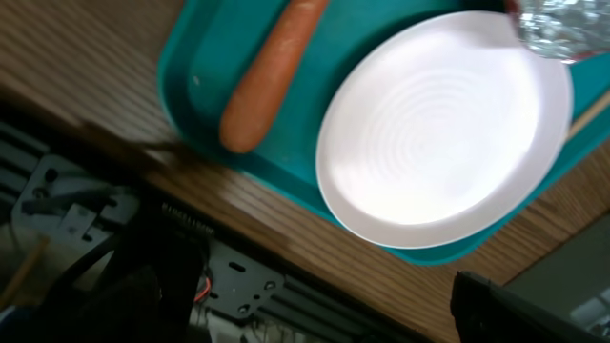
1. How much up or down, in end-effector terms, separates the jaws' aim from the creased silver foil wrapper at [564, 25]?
2.8 inches up.
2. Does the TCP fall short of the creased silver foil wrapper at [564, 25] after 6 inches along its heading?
No.
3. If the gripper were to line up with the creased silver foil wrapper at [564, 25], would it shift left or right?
Right.
